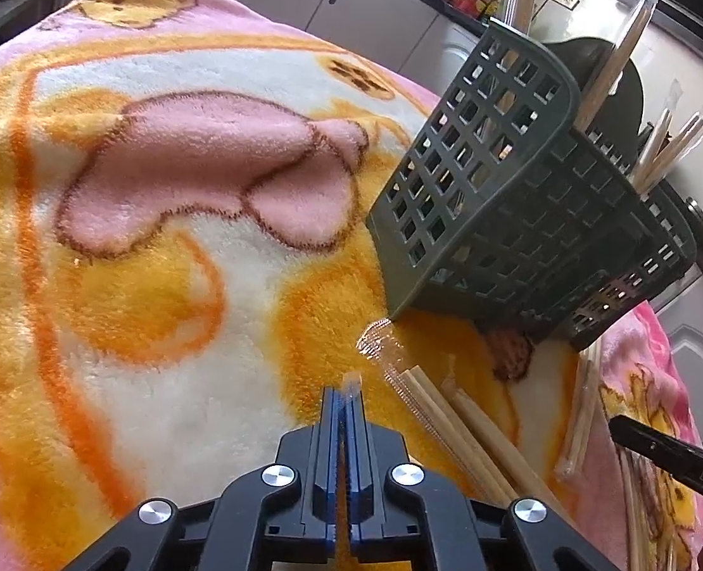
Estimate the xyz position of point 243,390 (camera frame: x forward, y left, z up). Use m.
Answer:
(0.112, 0.033, -0.032)

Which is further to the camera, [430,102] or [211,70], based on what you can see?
[430,102]

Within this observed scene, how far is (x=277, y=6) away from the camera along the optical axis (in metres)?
1.014

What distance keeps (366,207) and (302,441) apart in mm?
149

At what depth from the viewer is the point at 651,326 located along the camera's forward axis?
43.7 centimetres

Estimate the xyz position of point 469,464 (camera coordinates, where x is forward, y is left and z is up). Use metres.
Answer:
(0.133, -0.046, -0.067)

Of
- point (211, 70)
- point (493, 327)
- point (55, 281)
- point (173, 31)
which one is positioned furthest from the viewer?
point (173, 31)

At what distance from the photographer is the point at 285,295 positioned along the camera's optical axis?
14.3 centimetres

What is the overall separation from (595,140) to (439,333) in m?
0.154

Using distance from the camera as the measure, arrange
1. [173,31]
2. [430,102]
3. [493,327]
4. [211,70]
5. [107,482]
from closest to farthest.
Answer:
[107,482] < [493,327] < [211,70] < [173,31] < [430,102]

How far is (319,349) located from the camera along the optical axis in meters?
0.136

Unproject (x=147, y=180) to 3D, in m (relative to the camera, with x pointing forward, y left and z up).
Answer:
(0.141, 0.083, 0.044)

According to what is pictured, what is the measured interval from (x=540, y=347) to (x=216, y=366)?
189mm

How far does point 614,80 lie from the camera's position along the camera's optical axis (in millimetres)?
152

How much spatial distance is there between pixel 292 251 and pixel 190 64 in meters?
0.181

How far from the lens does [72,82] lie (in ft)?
0.518

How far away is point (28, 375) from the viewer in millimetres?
78

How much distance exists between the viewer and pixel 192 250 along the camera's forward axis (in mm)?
134

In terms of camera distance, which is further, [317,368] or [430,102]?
[430,102]

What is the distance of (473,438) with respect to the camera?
0.141m

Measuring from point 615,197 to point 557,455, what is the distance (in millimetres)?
127

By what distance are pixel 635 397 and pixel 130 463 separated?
1.169 feet

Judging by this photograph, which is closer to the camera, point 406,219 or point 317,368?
point 317,368
